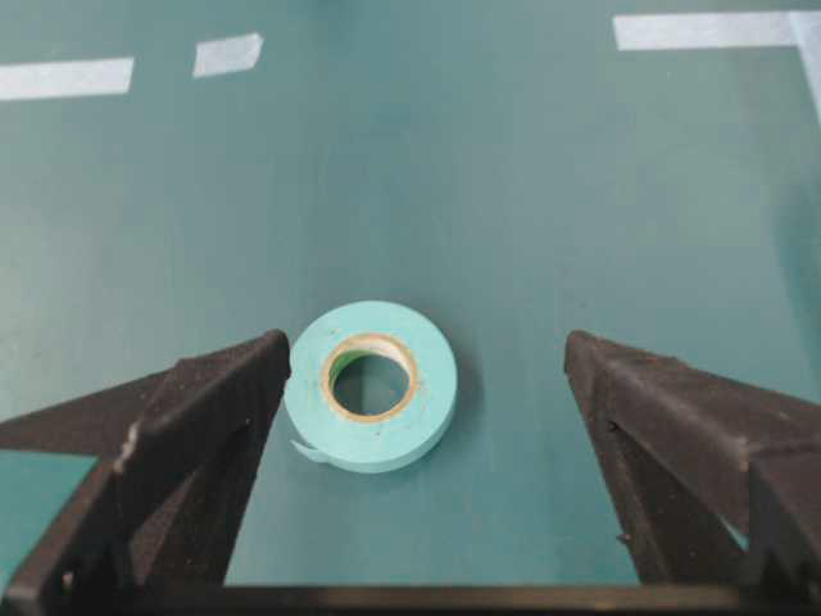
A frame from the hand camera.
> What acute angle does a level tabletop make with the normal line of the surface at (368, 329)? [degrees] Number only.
88
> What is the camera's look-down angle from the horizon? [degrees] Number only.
62
